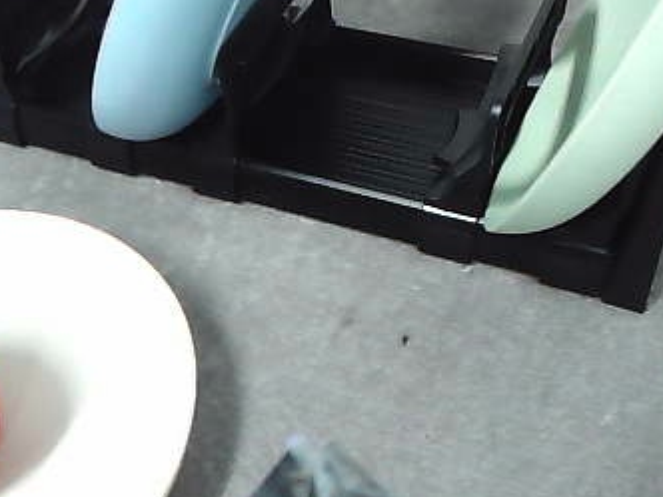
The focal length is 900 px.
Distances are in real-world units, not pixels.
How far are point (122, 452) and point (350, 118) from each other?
0.197 metres

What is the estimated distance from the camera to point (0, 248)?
36.8cm

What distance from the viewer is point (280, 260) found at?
381mm

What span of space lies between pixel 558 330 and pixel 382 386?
7.1cm

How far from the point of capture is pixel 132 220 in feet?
1.323

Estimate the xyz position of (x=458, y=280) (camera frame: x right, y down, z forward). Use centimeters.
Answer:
(5.1, 1.3, 36.5)

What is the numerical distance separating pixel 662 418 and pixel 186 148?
22.2 cm

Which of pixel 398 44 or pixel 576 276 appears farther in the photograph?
pixel 398 44

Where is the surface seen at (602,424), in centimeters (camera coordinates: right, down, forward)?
(9.5, 6.2, 31.7)

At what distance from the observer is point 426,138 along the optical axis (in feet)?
1.369

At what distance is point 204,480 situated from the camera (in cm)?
31.5

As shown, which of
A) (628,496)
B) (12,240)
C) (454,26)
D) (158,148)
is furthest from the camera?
(454,26)

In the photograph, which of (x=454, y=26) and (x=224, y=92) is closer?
(x=224, y=92)

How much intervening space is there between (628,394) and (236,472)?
0.143 m

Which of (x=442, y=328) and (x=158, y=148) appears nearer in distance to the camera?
(x=442, y=328)

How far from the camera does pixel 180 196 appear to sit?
0.412 metres

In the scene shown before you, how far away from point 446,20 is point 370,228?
0.157 meters

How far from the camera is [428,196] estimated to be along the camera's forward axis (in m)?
0.372

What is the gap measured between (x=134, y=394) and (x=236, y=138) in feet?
0.403

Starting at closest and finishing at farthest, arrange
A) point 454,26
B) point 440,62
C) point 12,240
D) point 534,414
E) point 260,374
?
point 534,414 < point 260,374 < point 12,240 < point 440,62 < point 454,26

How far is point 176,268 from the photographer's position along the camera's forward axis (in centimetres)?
38.3

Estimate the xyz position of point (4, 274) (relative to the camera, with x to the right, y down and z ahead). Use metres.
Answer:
(-0.133, 0.011, 0.366)

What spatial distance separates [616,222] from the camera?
0.331 meters
